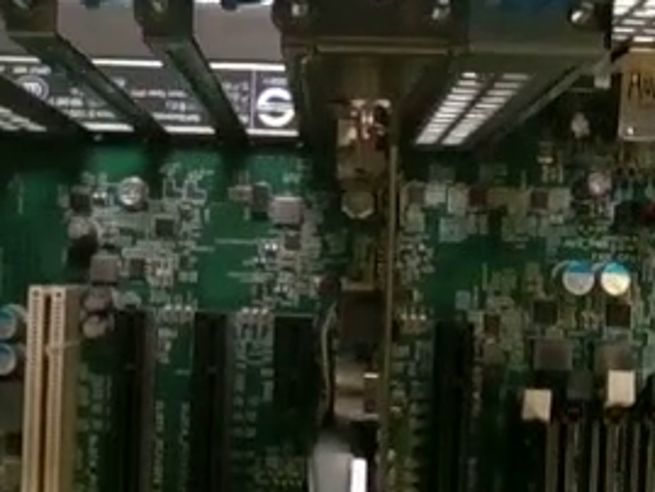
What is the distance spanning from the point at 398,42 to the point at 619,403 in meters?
0.13

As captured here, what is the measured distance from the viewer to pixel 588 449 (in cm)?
24.1

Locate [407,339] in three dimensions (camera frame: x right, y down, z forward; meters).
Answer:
(0.021, 0.024, 0.248)

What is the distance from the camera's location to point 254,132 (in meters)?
0.24

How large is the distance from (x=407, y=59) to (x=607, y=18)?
30mm

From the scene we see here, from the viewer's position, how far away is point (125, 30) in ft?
0.51

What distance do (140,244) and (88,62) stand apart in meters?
0.09

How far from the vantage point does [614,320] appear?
248mm

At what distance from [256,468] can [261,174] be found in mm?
77

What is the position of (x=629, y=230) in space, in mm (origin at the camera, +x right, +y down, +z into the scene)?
(78, -4, 249)

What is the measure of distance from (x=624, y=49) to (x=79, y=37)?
4.91 inches

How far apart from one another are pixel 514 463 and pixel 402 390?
1.33 inches

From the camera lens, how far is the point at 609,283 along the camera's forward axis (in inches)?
9.48

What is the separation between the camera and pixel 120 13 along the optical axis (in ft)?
0.49

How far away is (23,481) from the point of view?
0.768 feet

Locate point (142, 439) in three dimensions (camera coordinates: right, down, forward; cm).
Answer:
(-4.8, 5.0, 24.4)

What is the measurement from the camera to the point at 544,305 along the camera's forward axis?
0.815 ft

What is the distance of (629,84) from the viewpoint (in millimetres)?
234
